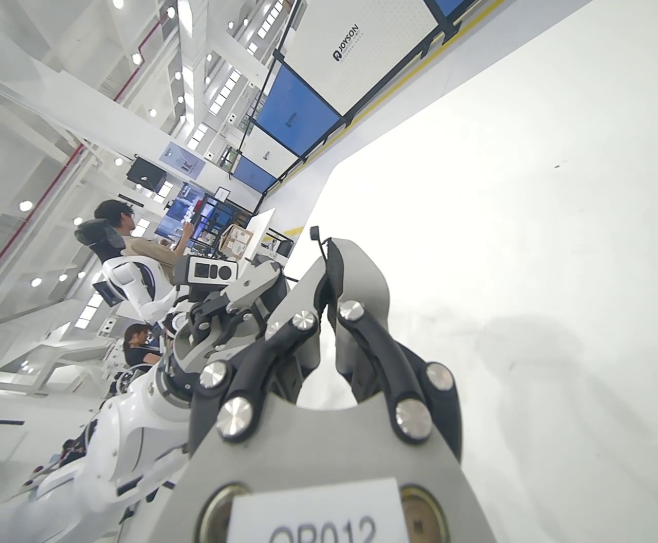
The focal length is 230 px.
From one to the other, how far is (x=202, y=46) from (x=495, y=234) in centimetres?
612.1

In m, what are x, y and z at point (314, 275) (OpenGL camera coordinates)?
(-0.015, -0.011, -0.113)

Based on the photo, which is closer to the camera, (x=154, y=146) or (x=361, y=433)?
(x=361, y=433)

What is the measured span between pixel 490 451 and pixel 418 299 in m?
0.136

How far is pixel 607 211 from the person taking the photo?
0.167 metres

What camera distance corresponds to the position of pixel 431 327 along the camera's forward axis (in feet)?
0.770

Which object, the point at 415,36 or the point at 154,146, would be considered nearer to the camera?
the point at 415,36

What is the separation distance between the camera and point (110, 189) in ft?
13.902

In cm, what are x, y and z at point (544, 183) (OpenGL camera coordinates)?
(18.2, 6.4, -21.0)

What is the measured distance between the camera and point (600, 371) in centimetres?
13.8

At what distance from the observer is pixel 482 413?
17.2 cm

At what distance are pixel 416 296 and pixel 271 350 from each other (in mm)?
219

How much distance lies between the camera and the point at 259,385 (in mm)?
65

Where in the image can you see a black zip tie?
[314, 235]

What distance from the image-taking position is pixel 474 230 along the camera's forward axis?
245mm

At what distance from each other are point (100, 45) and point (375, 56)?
13.793 feet

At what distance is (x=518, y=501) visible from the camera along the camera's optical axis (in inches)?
5.46

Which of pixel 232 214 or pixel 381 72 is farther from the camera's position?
pixel 232 214
